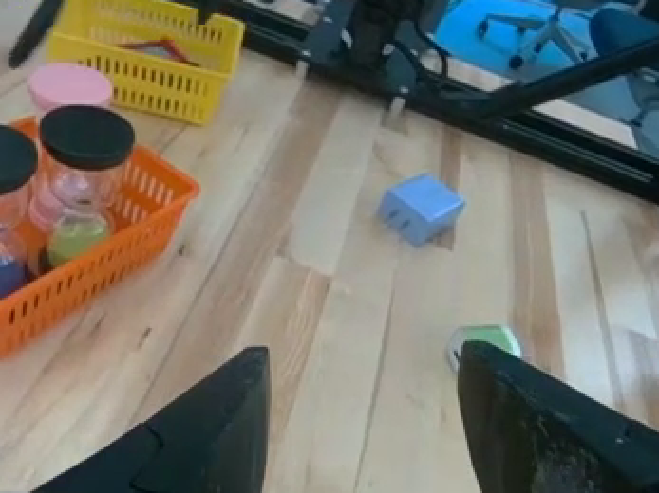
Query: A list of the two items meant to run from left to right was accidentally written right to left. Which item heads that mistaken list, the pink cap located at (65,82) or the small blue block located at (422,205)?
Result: the small blue block
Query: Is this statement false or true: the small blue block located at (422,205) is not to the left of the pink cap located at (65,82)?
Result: true
